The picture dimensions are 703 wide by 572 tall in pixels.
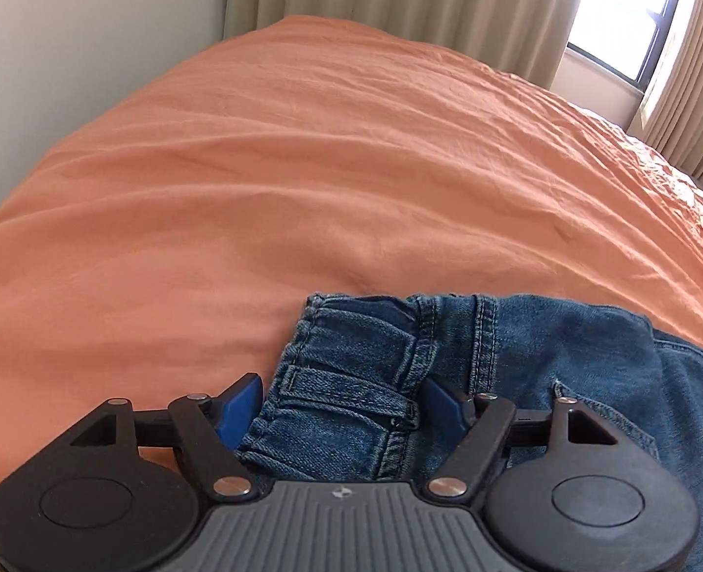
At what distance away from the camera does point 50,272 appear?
155 millimetres

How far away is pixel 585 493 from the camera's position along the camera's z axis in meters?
0.050

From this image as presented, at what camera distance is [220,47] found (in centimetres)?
48.4

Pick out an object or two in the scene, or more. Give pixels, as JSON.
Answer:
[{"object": "jeans", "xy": [340, 382]}]

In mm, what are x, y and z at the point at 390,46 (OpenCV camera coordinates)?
(84, -496, 637)

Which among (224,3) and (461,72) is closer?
(461,72)

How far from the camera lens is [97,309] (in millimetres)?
153

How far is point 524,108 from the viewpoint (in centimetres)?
53.9

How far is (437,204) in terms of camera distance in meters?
0.279

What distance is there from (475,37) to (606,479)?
1.606 m

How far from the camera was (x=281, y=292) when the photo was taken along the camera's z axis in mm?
192

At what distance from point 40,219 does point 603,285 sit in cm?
45.2

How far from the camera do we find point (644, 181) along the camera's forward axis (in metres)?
0.536

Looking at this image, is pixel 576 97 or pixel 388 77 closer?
pixel 388 77

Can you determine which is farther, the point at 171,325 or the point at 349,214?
the point at 349,214

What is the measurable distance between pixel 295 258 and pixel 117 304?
10.4cm

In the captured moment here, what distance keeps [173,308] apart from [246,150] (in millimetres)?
151

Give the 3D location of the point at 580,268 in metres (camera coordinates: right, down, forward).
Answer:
(0.208, -0.017, 0.283)
